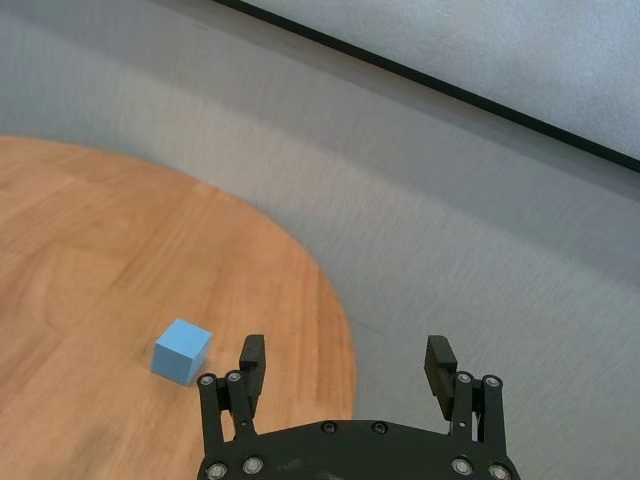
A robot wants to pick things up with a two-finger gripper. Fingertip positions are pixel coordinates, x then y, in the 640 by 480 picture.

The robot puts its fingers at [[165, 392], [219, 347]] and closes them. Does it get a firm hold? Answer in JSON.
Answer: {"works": true}

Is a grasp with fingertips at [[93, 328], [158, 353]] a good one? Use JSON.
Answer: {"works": false, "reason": "finger_hits_object"}

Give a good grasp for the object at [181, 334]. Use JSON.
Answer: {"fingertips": [[149, 345], [212, 373]]}

